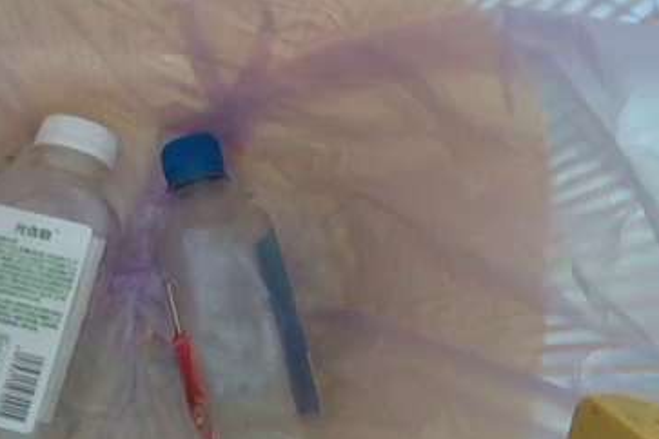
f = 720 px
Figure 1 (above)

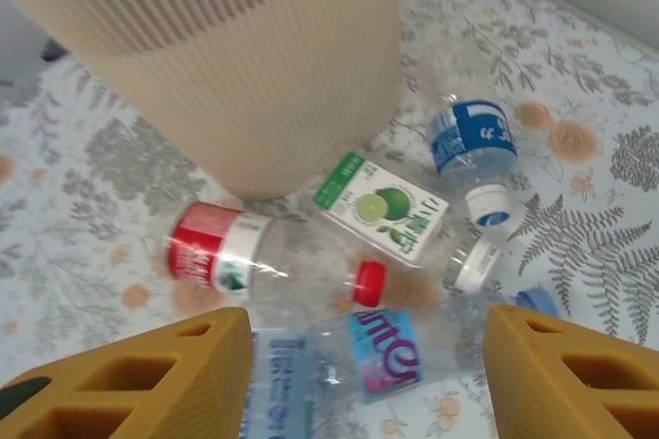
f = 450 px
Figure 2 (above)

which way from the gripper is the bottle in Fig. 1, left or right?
left
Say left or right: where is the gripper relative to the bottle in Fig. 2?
left
